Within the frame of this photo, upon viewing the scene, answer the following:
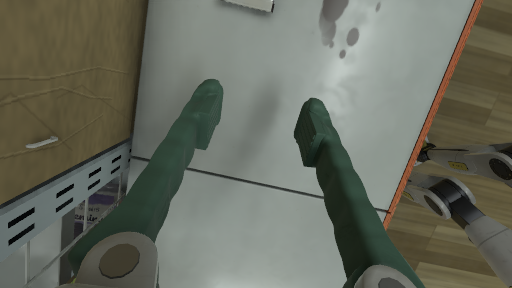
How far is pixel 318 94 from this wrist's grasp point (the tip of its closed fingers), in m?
0.087

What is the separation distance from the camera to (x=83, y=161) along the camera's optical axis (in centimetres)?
18.7

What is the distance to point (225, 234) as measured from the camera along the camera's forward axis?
0.903 feet

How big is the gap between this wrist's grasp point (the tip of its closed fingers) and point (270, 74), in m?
0.071

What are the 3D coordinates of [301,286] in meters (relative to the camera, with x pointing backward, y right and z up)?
(-0.294, 0.053, -0.166)

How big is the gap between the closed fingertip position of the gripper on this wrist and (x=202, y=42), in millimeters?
97

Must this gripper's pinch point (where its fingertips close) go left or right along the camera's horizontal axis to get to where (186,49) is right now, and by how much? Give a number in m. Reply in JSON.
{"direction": "left", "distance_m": 0.065}

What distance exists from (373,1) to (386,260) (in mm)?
217

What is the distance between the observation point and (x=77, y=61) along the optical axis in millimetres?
149

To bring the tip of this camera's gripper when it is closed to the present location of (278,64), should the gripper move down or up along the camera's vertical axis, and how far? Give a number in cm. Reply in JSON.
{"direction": "up", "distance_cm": 5.0}

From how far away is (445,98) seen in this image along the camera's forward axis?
1.157 m

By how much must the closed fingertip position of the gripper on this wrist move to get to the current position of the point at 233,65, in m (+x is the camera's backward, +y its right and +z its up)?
(-0.054, -0.023, 0.049)

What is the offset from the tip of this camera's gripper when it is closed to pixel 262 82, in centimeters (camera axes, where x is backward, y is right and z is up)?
(-5.8, 0.3, 3.4)

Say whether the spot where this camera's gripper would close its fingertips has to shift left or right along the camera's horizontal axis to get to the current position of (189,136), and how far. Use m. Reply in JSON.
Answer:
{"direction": "left", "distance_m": 0.035}

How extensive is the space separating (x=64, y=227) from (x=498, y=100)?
1619 mm

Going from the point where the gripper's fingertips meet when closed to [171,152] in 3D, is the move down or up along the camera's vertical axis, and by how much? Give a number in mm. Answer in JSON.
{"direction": "down", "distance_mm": 26}

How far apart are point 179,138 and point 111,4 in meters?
0.122

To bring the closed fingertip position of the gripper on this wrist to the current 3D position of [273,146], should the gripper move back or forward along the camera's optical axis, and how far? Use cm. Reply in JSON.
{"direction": "forward", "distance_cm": 7.5}

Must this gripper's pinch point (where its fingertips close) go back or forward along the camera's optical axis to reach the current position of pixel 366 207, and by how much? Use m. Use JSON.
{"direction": "back", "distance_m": 0.073}

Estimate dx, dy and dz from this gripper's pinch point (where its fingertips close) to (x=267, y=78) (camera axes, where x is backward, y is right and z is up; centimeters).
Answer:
(-5.8, 0.8, 3.8)
